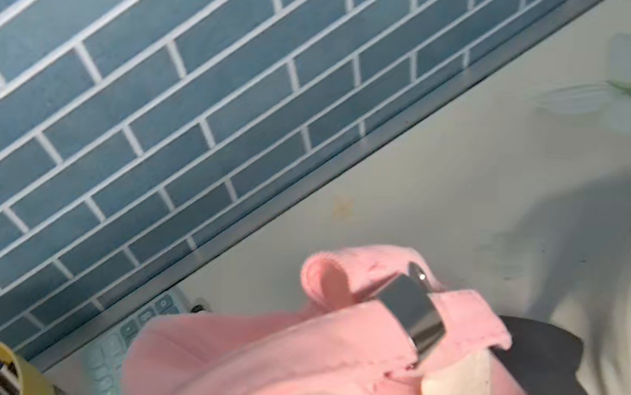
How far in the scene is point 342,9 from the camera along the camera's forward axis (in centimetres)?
50.6

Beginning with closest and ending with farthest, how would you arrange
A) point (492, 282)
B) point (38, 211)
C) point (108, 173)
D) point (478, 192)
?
point (38, 211), point (108, 173), point (492, 282), point (478, 192)

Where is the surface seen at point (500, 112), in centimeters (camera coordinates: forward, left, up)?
(59.7, -16.5, 7.1)

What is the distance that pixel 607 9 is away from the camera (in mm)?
655

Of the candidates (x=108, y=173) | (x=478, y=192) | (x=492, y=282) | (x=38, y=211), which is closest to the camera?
(x=38, y=211)

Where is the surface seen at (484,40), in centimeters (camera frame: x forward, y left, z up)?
(65.6, -16.4, 15.0)

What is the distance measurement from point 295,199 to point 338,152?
7.0cm

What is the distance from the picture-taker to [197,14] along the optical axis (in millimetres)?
409

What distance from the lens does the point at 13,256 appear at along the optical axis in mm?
408

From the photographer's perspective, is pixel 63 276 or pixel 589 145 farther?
pixel 589 145

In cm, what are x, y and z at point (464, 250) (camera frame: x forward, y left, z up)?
(51.5, -12.0, -4.7)

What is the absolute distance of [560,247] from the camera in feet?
1.651

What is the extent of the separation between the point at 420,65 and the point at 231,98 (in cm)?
22.6

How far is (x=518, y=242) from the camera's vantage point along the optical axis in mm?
511

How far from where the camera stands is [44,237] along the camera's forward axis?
41.9cm

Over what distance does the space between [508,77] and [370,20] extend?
0.166 metres

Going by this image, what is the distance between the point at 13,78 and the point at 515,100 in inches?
18.54

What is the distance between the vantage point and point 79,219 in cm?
43.5

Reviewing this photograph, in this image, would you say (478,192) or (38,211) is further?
(478,192)

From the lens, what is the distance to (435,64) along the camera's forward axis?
63.1 centimetres

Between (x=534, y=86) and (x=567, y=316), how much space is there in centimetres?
25.2

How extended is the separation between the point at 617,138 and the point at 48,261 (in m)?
0.510
